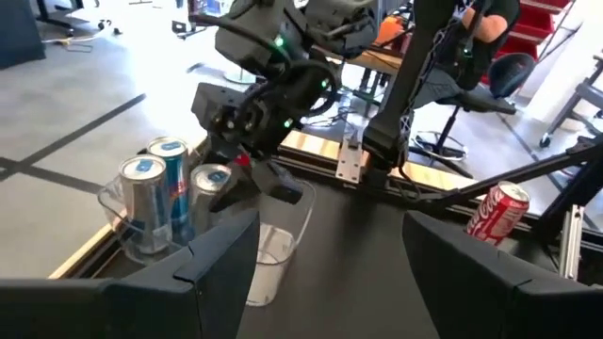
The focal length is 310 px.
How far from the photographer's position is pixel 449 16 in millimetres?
469

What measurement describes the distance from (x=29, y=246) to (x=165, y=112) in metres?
1.351

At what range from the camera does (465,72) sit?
6.047 feet

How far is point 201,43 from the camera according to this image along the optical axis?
154.53 inches

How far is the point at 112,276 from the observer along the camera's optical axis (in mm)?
398

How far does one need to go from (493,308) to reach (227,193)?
1.002 ft

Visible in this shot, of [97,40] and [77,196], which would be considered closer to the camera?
[77,196]

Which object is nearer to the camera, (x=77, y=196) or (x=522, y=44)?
(x=77, y=196)

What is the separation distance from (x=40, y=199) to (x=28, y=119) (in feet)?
2.865

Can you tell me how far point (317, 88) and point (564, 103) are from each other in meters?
4.404

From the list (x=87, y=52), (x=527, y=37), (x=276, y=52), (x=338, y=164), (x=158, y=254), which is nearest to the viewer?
(x=276, y=52)

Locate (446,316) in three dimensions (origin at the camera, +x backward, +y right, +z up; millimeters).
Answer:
(-80, 38, -38)

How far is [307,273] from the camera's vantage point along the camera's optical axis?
0.460 m

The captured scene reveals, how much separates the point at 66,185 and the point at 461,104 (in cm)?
245.0

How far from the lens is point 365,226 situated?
0.568m

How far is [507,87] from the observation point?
2.152 meters

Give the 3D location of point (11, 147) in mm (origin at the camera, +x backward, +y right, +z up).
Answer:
(-1759, -1706, 146)

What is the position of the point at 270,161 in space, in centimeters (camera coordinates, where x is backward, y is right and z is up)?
(-31.5, -3.5, 1.1)

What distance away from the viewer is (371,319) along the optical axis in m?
0.418

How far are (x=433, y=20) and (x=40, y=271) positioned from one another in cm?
159.8

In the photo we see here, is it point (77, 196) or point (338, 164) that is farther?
point (77, 196)

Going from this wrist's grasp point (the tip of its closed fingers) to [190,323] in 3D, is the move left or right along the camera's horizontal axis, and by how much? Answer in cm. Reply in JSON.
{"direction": "left", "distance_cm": 3.1}

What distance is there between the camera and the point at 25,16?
8.528ft

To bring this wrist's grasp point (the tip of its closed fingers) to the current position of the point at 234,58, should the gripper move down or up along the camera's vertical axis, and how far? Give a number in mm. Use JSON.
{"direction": "up", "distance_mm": 116}

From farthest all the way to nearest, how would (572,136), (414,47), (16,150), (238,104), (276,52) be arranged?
1. (572,136)
2. (16,150)
3. (414,47)
4. (238,104)
5. (276,52)

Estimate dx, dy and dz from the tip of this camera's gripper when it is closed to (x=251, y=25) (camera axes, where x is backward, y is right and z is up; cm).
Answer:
(-15.3, -5.6, 14.6)

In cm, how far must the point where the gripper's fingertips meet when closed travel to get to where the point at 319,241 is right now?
41.9
